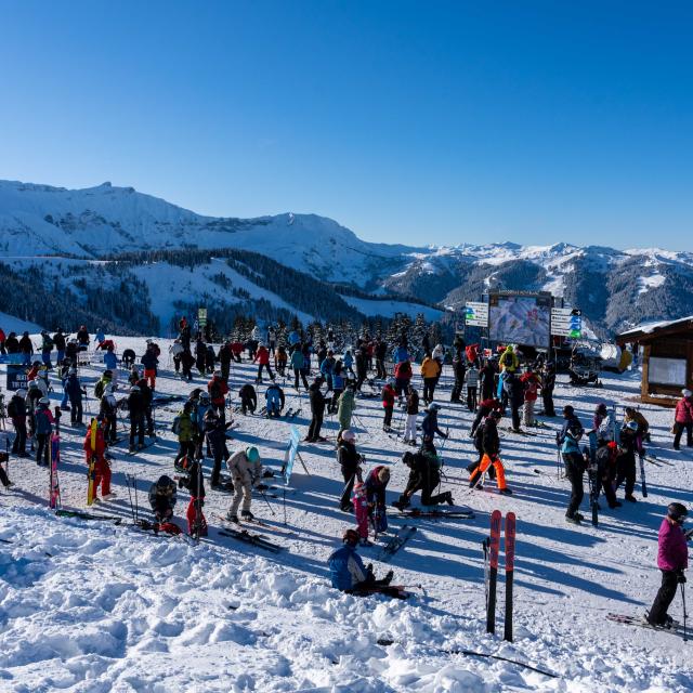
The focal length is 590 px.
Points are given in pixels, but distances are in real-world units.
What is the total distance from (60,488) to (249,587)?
6068 mm

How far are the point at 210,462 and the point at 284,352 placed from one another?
11003 millimetres

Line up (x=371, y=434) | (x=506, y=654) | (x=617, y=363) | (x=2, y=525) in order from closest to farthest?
(x=506, y=654) → (x=2, y=525) → (x=371, y=434) → (x=617, y=363)

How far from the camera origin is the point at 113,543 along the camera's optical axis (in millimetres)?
8703

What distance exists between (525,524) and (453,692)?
555 centimetres

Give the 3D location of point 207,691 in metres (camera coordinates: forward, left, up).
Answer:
(5.03, 1.19, -2.96)

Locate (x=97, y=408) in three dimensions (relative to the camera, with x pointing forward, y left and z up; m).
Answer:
(18.52, 7.85, -1.97)

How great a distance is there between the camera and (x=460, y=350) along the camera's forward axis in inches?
886

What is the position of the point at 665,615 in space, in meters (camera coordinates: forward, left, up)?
(7.17, -3.90, -3.29)

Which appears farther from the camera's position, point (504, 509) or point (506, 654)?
point (504, 509)

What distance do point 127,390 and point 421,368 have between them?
10428mm

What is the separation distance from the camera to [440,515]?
10.5 metres

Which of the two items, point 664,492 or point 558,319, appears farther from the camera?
point 558,319

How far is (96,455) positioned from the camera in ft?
35.5

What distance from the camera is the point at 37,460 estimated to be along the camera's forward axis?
43.0 ft

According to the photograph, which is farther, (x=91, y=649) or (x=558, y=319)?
(x=558, y=319)

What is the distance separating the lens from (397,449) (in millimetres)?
14875

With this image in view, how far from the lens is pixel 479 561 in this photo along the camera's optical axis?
8867 mm

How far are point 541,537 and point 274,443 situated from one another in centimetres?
749

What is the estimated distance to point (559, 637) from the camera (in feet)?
22.3

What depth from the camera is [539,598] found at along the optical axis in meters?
7.82

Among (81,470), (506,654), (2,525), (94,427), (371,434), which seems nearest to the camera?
(506,654)

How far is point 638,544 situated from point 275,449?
8.31 m
